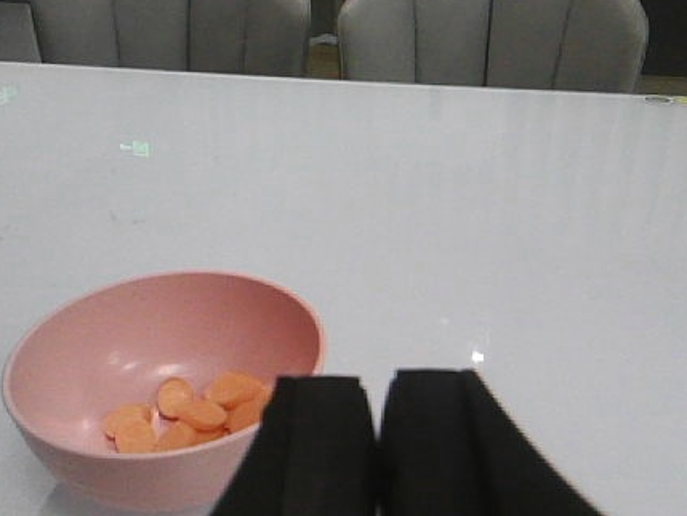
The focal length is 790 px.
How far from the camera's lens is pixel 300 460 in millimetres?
96

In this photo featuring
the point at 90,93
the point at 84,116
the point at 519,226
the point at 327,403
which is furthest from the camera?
the point at 90,93

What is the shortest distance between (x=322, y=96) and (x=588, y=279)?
43.4 cm

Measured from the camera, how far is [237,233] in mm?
582

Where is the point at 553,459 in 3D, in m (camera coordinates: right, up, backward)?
(0.099, -0.094, -0.377)

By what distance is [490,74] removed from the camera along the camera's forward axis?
1.343 metres

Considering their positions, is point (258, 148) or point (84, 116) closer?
point (258, 148)

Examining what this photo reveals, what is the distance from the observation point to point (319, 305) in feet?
1.624

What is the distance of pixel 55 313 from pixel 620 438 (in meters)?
0.281

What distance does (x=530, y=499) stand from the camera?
0.086 metres

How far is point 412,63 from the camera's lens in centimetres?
131.8

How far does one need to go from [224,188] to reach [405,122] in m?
0.233

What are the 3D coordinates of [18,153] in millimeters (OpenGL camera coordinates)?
(-292, 95, -714)

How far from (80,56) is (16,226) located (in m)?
0.888

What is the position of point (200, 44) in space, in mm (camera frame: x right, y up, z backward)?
(-260, 391, -1430)

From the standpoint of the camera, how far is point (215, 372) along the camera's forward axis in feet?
1.351

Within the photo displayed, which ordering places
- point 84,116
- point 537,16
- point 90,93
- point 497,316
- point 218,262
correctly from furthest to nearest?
point 537,16 → point 90,93 → point 84,116 → point 218,262 → point 497,316

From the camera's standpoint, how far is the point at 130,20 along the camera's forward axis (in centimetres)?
141.0

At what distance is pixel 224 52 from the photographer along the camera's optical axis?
1.411 meters

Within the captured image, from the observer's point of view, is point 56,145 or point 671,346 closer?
point 671,346

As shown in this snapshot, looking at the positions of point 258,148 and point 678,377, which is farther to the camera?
point 258,148

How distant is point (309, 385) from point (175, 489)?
9.03 inches
